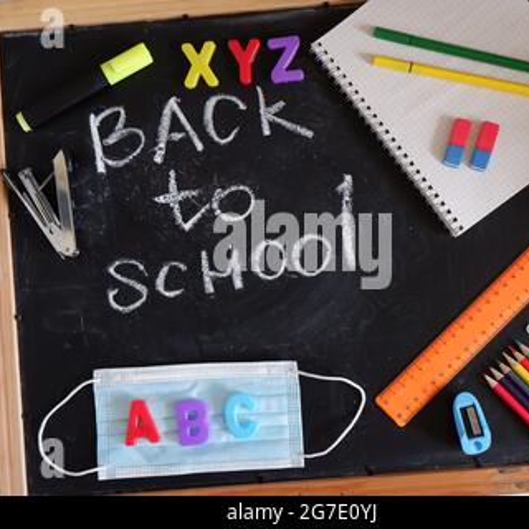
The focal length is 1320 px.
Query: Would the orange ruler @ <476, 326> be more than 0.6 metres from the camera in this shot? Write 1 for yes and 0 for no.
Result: 1
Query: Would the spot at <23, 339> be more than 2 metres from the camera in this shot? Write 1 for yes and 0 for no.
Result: 0
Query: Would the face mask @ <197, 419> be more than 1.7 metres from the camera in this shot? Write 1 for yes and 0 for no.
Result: 0
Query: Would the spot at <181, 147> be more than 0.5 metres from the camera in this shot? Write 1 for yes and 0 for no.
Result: 1
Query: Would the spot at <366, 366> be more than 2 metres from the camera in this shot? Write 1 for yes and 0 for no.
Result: 0
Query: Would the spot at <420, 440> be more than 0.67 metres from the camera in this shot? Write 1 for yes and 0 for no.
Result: 1
